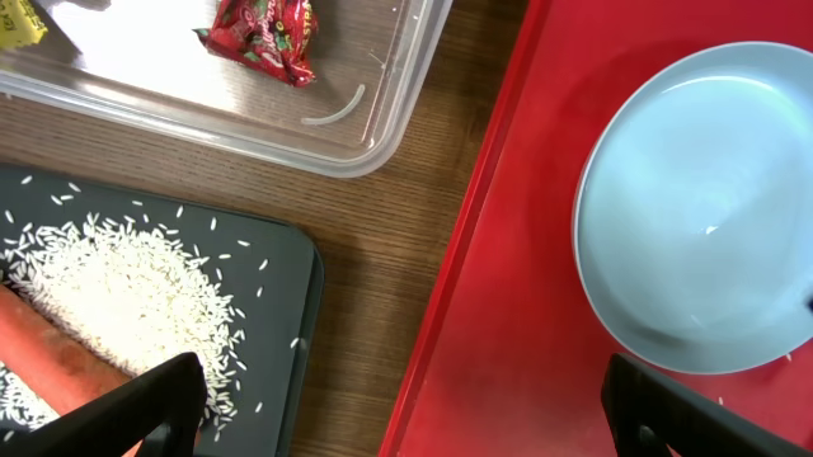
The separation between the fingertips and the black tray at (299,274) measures one hundred fifty millimetres.
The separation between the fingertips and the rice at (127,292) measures one hundred ninety-eight millimetres.
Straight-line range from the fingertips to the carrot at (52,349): two hundred sixteen millimetres.
